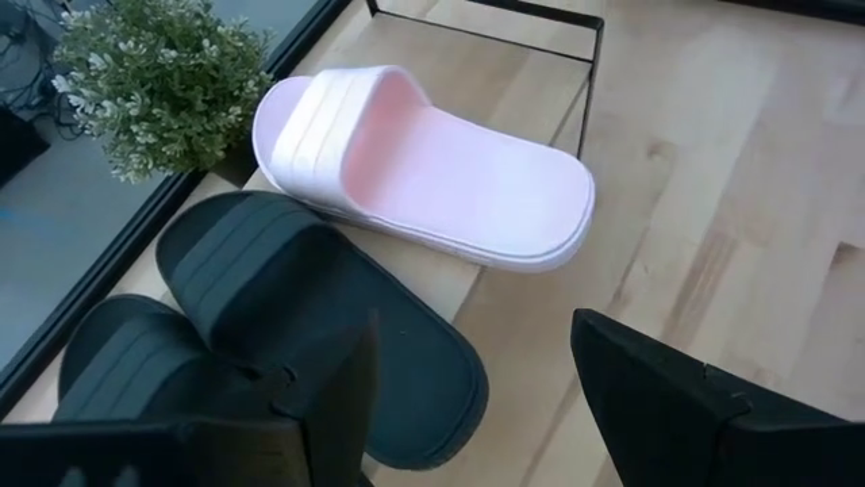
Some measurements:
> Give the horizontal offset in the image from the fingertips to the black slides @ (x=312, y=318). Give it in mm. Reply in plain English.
In the left-right direction, the black slides @ (x=312, y=318) is displaced from the claw by 69 mm to the left.
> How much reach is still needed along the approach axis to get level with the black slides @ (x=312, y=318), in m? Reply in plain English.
The remaining forward travel before the fingers are even with the black slides @ (x=312, y=318) is 0.09 m.
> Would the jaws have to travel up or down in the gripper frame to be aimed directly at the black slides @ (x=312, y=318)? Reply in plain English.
For pointing at the black slides @ (x=312, y=318), the required vertical shift in the gripper frame is down.
